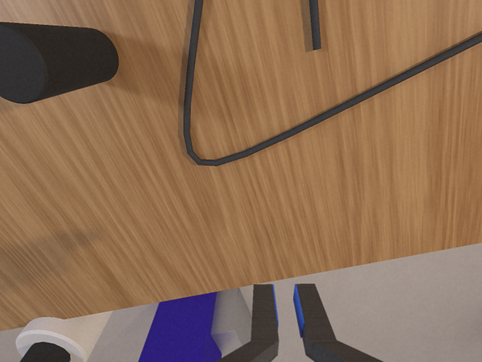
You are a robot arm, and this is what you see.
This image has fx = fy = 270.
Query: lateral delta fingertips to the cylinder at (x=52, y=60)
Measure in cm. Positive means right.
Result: -11.1
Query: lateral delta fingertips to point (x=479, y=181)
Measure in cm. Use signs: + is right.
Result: 18.4
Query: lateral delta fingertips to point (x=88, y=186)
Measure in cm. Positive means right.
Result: -16.0
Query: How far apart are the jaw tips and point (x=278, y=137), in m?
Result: 0.125
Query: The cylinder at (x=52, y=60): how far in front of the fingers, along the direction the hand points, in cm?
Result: 6.1
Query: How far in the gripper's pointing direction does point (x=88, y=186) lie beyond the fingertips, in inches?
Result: 5.2
